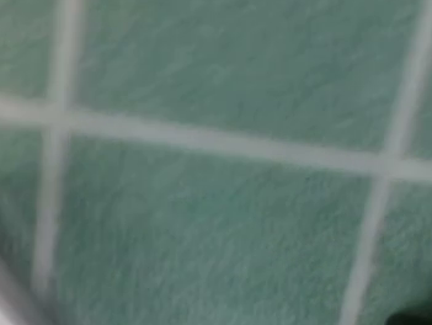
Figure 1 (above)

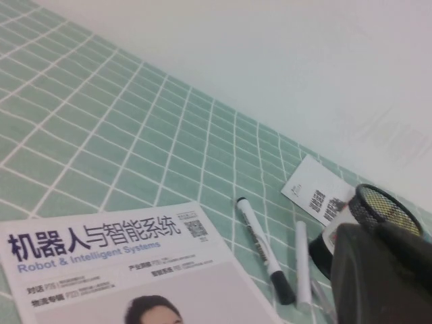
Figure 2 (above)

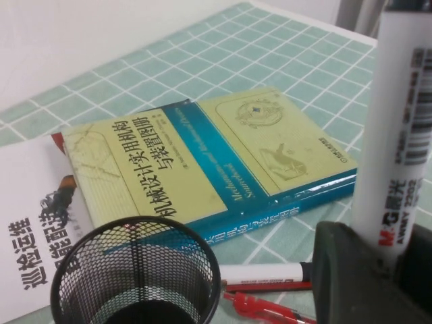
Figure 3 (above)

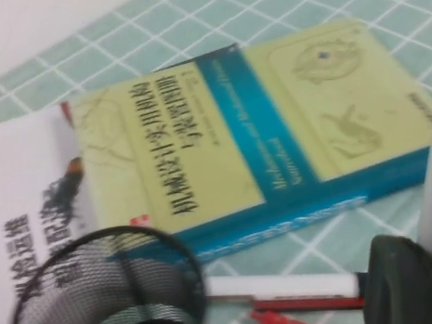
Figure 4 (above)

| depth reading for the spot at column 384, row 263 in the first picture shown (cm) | 10.4 |
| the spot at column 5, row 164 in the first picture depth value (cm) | 9.6 |
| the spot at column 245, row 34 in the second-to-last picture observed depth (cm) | 67.9 |
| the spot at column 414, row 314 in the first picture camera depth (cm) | 10.7 |
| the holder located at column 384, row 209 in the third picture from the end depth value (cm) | 49.3 |
